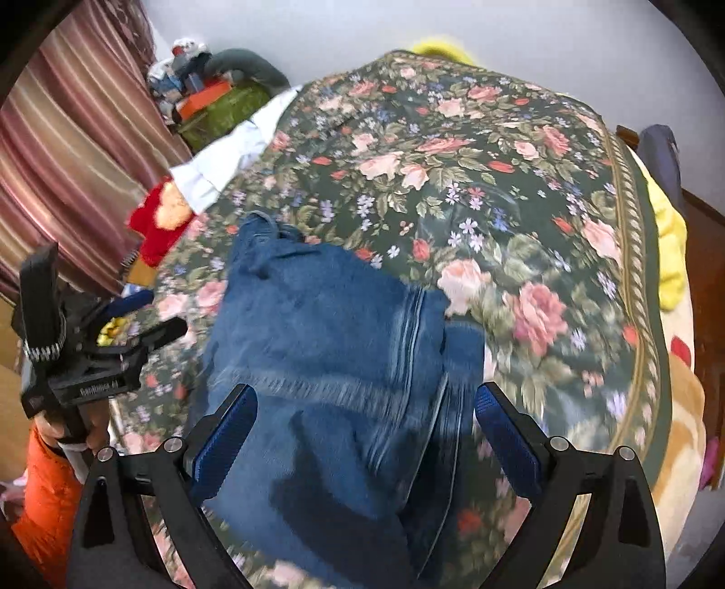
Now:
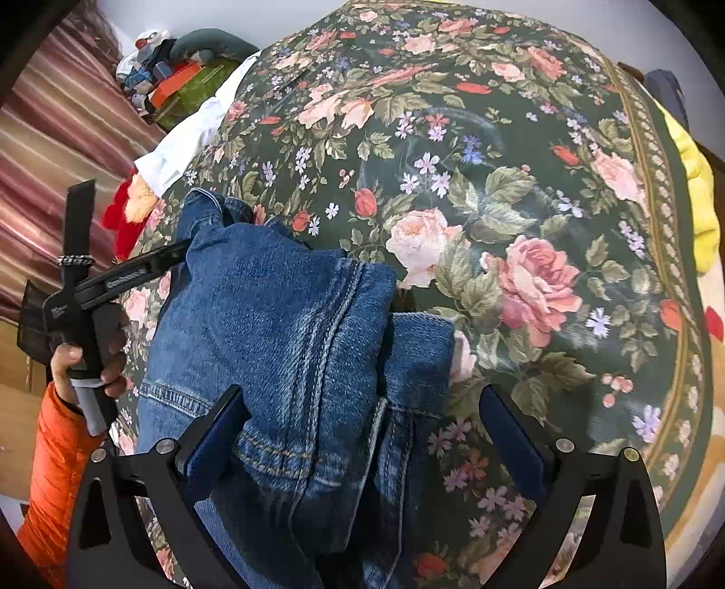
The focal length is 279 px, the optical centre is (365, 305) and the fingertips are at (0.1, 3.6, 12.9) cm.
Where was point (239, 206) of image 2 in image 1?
[296, 233]
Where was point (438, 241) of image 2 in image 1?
[474, 282]
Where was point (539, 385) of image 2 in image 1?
[540, 381]
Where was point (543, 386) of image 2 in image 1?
[542, 382]
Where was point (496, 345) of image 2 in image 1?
[510, 354]
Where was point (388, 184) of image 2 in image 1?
[439, 238]
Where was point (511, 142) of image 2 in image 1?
[526, 214]
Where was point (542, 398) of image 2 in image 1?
[542, 390]
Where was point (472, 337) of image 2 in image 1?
[493, 349]
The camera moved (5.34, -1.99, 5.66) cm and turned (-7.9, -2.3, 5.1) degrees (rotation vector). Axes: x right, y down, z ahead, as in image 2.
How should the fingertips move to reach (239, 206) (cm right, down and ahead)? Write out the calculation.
In image 1: (296, 233)
Lens distortion: too large to triangulate
Depth ~ 25.4 cm
Right of the camera ~ -13.0 cm
Down from the camera ~ -10.3 cm
From the fingertips = (right, down, depth) - fingertips = (-13.0, -10.3, 25.4) - (0.1, 3.6, 12.9) = (-13.1, -13.9, 12.5) cm
Is that point where the fingertips would close? no
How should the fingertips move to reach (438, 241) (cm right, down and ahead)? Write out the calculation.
In image 1: (474, 282)
Lens distortion: too large to triangulate
Depth ~ 14.9 cm
Right of the camera ~ 4.1 cm
Down from the camera ~ -3.6 cm
From the fingertips = (right, down, depth) - fingertips = (4.1, -3.6, 14.9) - (0.1, 3.6, 12.9) = (4.0, -7.2, 2.0) cm
Is that point where the fingertips would close? no
